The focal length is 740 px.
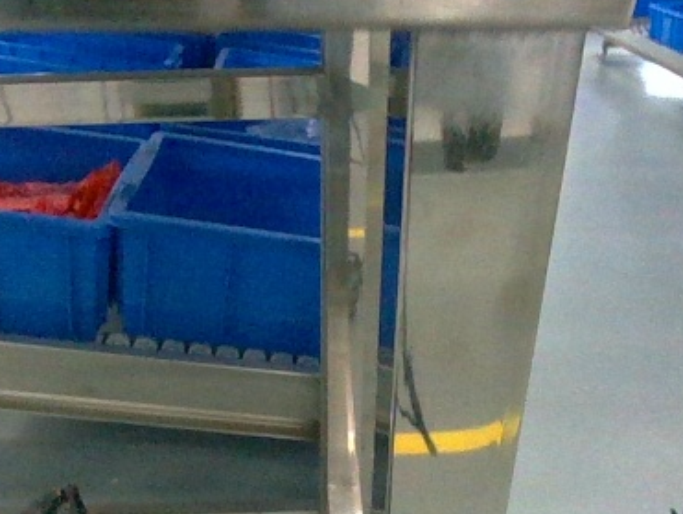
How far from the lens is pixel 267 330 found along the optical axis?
3.136ft

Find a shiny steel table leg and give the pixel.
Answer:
(453, 380)

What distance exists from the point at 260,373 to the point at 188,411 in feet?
0.369

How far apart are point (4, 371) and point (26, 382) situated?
30 millimetres

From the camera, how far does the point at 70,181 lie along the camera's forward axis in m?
1.116

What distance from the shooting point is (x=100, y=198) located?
1.058 metres

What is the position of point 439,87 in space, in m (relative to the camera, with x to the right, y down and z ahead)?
(0.021, -0.037, 0.168)

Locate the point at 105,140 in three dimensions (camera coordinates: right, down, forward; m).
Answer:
(-0.363, -0.176, 1.140)

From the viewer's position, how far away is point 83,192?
1081mm

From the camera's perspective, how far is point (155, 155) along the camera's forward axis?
106.6 cm

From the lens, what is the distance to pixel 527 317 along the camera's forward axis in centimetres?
19.1

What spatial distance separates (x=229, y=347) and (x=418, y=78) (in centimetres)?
82.2

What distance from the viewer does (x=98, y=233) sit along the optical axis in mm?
860

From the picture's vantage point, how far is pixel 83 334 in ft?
3.040
